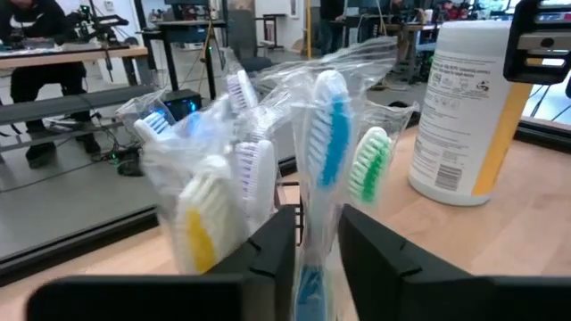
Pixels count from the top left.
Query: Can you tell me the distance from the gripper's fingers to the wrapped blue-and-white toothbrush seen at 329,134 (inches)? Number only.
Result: 1.2
